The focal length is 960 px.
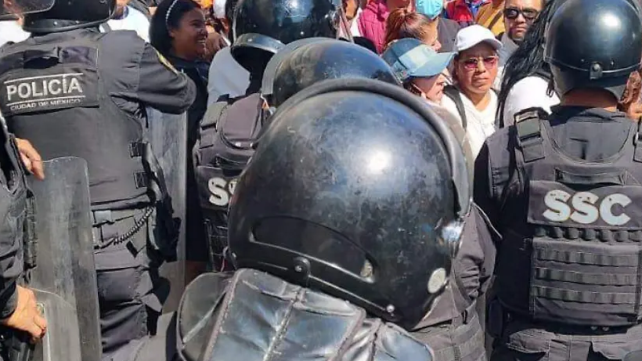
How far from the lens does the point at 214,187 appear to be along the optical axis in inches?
144

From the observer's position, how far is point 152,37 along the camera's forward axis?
5324 mm

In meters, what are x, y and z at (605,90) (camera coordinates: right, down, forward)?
(0.99, -0.31, 3.26)

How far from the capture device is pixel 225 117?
366 cm

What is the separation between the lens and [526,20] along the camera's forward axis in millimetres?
6193

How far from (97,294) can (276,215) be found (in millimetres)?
2614

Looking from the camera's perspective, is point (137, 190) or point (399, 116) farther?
point (137, 190)

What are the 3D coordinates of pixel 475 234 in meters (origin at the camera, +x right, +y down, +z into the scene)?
(0.50, 0.17, 3.05)

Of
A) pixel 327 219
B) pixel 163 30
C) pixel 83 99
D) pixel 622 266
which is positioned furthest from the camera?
pixel 163 30

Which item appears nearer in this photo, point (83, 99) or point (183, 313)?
point (183, 313)

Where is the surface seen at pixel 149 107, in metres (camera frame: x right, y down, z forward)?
(-0.78, -0.33, 4.45)

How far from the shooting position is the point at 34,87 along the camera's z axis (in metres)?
4.03

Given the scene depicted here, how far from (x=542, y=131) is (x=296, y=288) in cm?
185

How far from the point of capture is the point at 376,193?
1587 mm

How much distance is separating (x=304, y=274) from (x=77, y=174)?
7.86 ft

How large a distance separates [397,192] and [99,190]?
9.00ft

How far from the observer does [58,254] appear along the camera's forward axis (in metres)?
3.75

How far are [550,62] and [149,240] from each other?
6.49ft

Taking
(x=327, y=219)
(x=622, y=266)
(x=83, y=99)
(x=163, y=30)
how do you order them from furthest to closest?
(x=163, y=30), (x=83, y=99), (x=622, y=266), (x=327, y=219)

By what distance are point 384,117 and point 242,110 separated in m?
2.07

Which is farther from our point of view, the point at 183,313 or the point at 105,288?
the point at 105,288

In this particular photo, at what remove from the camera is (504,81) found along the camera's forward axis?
4.82 metres

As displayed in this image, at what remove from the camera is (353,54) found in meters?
3.06
